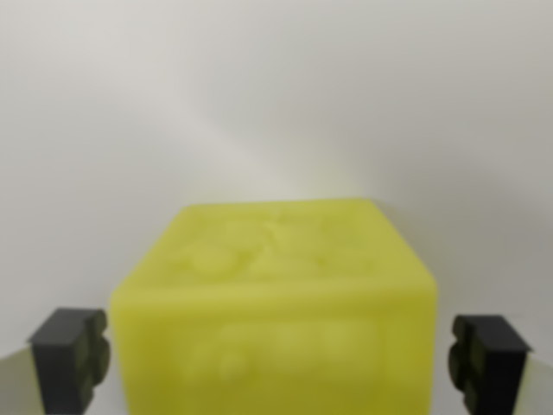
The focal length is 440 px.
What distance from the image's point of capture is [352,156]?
0.117 meters

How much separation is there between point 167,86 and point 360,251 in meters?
0.064

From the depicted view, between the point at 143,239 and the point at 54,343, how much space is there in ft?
0.132

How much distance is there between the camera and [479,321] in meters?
0.101

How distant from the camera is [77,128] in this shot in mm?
115

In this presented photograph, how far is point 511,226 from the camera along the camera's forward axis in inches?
4.81

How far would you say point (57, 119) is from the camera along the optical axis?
114mm

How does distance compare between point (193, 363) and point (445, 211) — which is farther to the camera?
point (445, 211)

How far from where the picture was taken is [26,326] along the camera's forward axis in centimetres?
13.0

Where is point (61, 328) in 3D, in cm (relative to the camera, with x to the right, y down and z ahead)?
(-4.7, 2.6, 9.4)

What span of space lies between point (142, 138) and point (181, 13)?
0.033 meters

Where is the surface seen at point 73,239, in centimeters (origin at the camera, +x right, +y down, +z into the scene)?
(-5.9, 0.8, 12.3)

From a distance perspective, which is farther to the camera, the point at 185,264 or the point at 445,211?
the point at 445,211

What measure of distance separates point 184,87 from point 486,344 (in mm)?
92

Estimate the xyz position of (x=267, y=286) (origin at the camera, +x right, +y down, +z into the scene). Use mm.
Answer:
(-3, 14, 79)

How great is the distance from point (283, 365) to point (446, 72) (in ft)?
0.267

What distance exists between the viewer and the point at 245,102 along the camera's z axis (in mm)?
113

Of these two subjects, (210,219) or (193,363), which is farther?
(210,219)

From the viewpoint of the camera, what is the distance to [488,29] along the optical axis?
0.109 metres

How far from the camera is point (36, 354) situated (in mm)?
88

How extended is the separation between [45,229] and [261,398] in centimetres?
8.0
